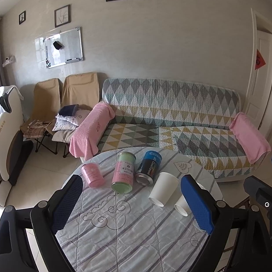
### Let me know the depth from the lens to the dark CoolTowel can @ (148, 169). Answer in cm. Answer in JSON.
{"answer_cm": 42.2}

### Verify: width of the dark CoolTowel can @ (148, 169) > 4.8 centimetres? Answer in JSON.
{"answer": true}

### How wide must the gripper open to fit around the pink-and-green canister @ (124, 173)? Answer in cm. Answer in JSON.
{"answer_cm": 6.2}

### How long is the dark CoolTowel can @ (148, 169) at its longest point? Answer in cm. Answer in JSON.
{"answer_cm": 12.6}

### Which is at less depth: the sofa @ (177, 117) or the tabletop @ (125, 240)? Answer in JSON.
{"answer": "tabletop"}

